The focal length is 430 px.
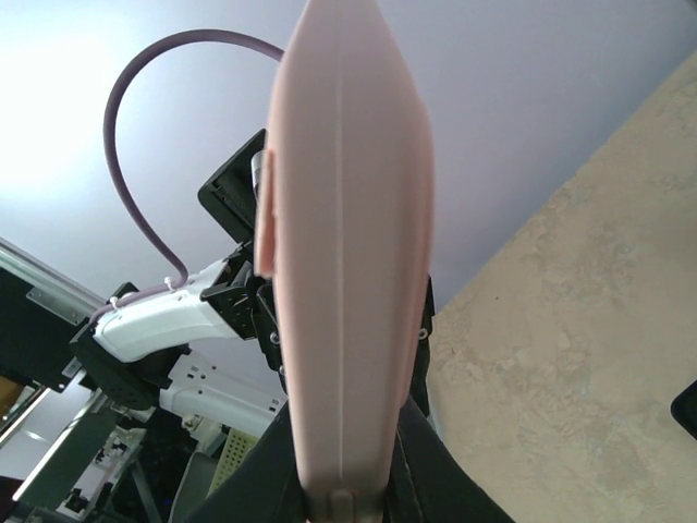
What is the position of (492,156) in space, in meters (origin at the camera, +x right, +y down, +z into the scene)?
(0.240, -0.172, 0.710)

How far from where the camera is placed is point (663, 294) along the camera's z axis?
0.421 metres

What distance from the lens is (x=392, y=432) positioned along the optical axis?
0.198 feet

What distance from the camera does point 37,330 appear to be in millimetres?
838

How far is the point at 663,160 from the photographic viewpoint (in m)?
0.529

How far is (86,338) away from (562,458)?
0.495m

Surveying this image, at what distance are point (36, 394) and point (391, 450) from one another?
443.0 cm

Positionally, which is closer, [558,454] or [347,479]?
[347,479]

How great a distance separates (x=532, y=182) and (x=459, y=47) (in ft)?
0.830

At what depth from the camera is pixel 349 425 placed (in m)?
0.057

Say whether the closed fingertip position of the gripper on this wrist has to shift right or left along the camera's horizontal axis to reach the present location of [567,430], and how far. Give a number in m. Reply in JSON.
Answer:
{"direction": "right", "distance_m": 0.217}

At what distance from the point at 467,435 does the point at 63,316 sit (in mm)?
818

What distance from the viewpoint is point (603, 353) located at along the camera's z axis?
43.8 centimetres

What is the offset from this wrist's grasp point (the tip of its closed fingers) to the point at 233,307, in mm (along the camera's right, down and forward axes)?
(-96, 7, 257)

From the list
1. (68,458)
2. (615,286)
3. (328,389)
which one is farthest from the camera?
(68,458)

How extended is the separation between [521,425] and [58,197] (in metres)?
0.792

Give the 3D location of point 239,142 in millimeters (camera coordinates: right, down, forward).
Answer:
(-176, -188, 684)

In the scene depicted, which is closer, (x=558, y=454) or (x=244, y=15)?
(x=558, y=454)

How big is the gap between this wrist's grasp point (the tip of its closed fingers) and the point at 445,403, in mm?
551

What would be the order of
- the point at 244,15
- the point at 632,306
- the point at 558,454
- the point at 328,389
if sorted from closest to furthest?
the point at 328,389
the point at 558,454
the point at 632,306
the point at 244,15

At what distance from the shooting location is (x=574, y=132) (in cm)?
69.4

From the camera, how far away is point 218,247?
0.762 m

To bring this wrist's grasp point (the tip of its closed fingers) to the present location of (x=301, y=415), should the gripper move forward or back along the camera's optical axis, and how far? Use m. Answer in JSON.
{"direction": "back", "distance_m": 0.039}

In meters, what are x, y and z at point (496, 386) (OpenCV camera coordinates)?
(0.187, 0.161, 0.539)

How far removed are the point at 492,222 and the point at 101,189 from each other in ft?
2.221

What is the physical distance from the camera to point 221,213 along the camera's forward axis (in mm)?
303

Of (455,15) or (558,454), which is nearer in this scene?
(558,454)
